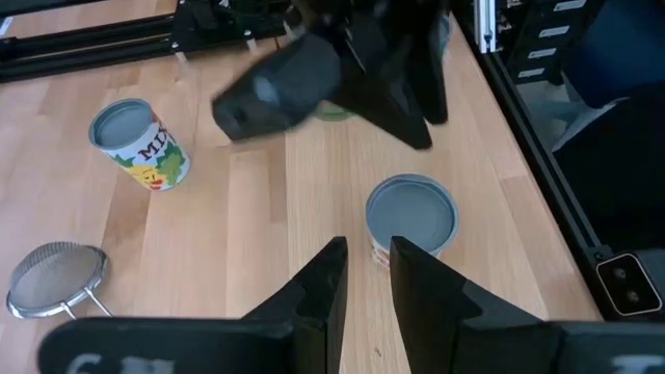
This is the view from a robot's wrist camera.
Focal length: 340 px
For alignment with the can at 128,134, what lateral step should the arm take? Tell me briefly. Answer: Probably 21.4 centimeters to the left.
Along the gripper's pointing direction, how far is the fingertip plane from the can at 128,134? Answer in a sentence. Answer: That'd be 22.8 centimeters.
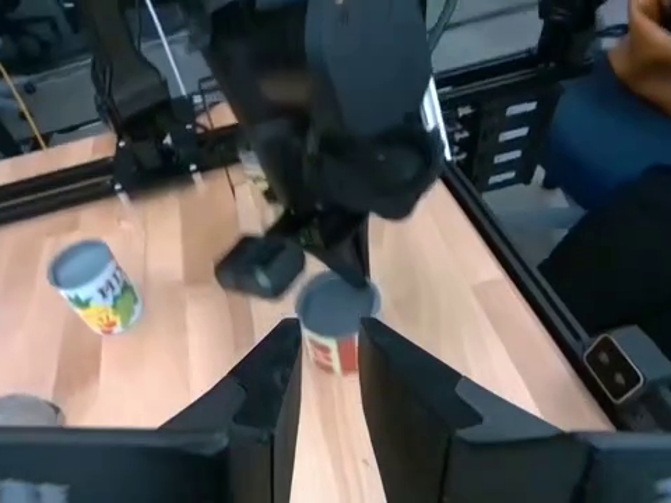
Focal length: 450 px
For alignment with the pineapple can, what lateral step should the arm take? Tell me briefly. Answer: Probably 20.2 centimeters to the left.
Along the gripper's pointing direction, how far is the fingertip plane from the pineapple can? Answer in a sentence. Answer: That'd be 30.6 centimeters.
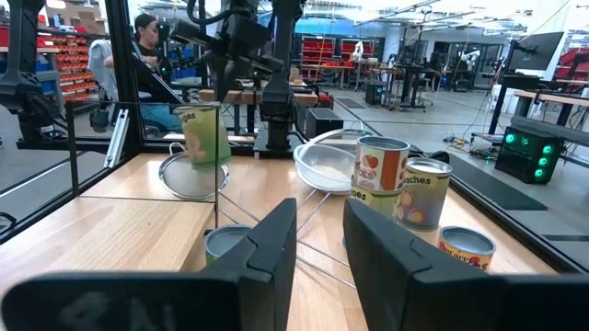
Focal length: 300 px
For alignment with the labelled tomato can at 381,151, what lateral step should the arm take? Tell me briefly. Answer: Probably 9.1 centimeters to the right.
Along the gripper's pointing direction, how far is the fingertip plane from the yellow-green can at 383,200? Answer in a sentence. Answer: That'd be 23.2 centimeters.
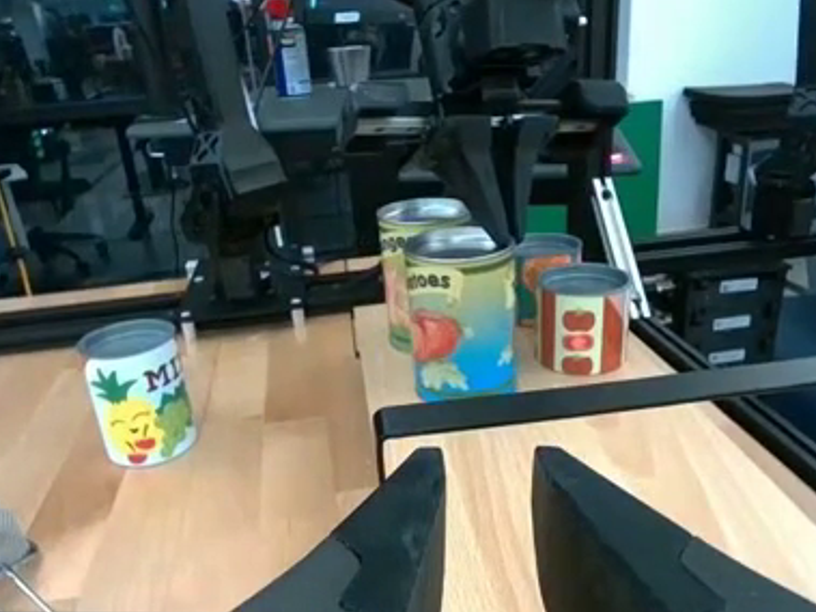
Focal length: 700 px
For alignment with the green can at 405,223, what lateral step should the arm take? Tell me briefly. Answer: Probably 2.1 centimeters to the left.
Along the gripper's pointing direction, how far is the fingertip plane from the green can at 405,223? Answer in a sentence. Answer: That'd be 38.6 centimeters.
